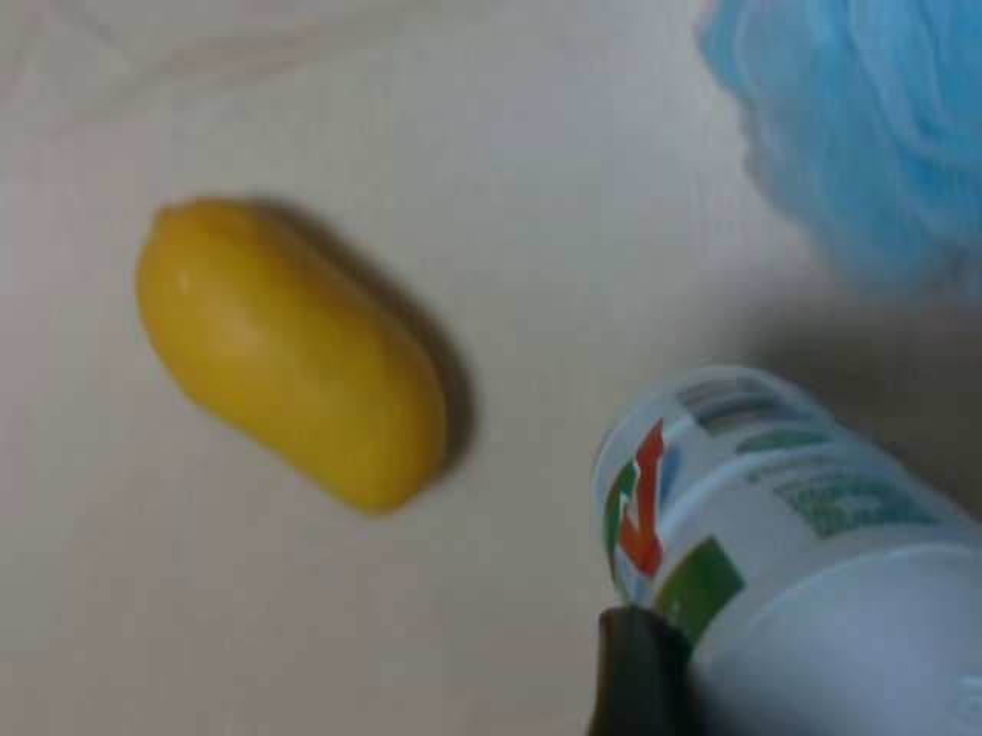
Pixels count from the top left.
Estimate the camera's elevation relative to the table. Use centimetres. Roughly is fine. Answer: 33
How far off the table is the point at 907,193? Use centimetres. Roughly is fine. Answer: 8
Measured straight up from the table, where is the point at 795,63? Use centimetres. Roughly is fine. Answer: 7
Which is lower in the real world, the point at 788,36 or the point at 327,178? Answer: point at 327,178
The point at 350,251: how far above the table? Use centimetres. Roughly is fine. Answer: 0
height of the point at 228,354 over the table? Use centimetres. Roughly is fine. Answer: 5
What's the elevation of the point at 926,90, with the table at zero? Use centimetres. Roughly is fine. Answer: 9
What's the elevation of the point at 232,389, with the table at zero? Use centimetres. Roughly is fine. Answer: 5
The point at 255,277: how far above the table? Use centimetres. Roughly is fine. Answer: 5
